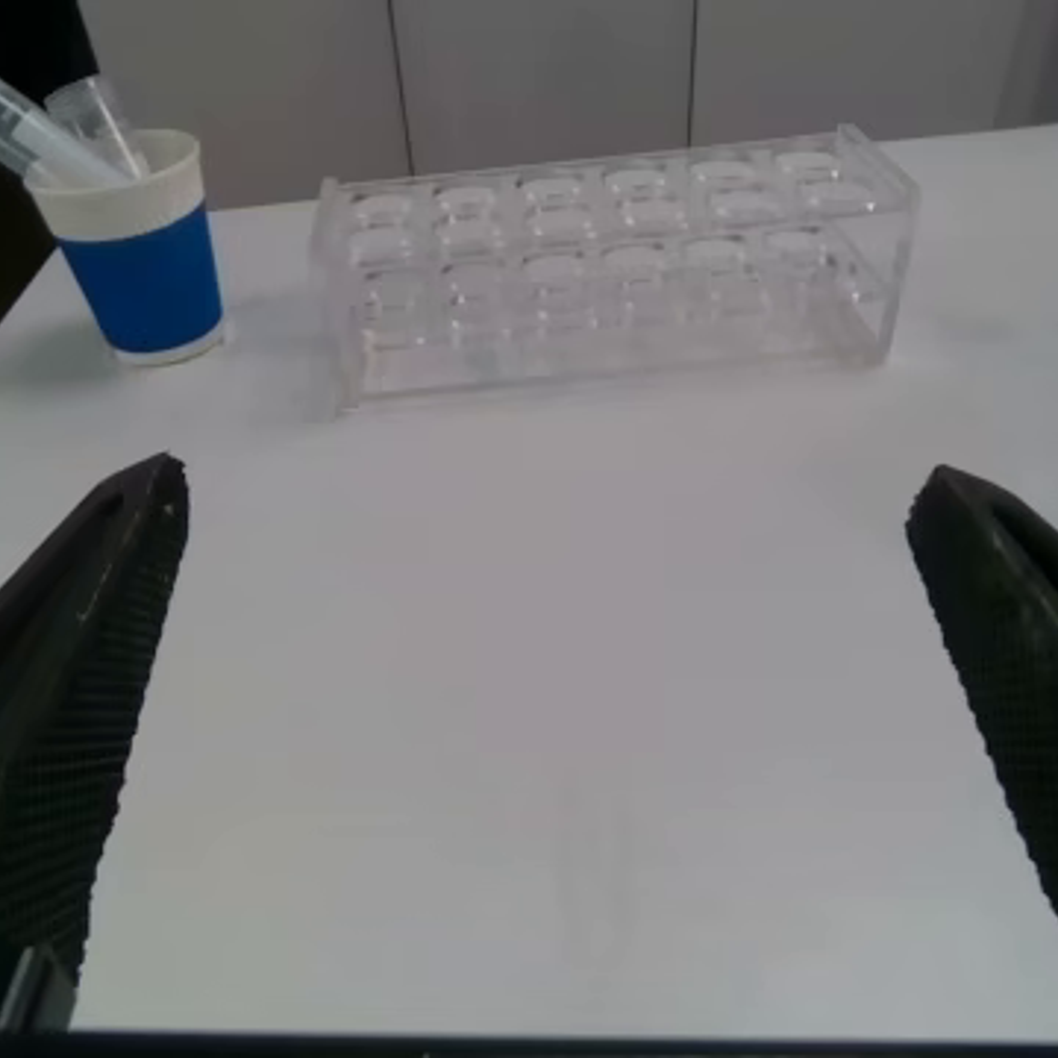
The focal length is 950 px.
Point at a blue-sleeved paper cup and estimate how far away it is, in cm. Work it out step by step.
Position in the image: (133, 230)
Edge pixels: (74, 274), (206, 231)
Apparent size = sqrt((206 - 74)**2 + (274 - 231)**2) = 139 px
Physical size ~ 6.2 cm
Distance = focal length * physical size / apparent size = 950 * 6.2 / 139 = 42.4 cm
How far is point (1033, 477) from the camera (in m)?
0.343
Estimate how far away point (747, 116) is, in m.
1.274
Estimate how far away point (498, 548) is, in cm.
34.0
